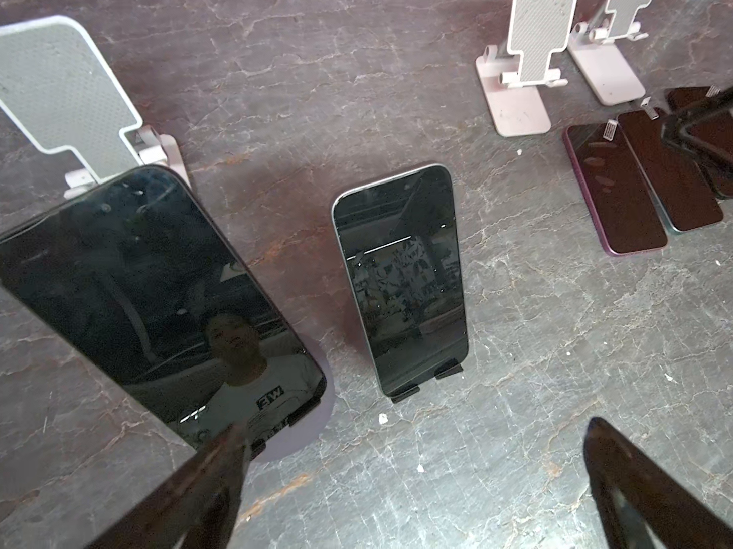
Is the gripper currently to the right of the large phone located at (147, 301), so that it must move left?
Answer: Yes
Need the left-right offset of the smaller phone located at (402, 280) wrt the fingertips.
Answer: Left by 0.3 inches
What's the range from the camera to the large phone located at (147, 301)?
Answer: 5.9 inches
What's the camera depth reading for the smaller phone located at (402, 280)?
Answer: 8.0 inches
